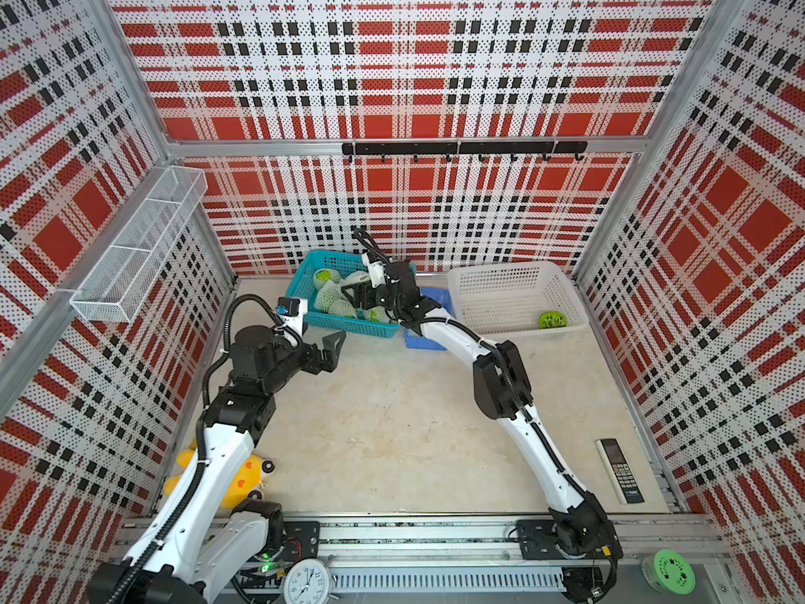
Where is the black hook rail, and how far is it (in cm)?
(354, 148), 89.7 cm
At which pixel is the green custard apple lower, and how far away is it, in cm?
(548, 319), 103.0 cm
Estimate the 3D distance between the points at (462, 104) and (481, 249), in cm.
48.0
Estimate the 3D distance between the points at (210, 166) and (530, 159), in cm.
83.8
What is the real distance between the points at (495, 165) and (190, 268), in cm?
89.3
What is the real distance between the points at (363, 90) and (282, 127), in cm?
21.6
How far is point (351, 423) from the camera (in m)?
0.91
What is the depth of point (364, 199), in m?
1.06
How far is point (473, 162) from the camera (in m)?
0.97
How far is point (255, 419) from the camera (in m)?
0.54
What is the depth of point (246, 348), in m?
0.55
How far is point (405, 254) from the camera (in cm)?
124.2
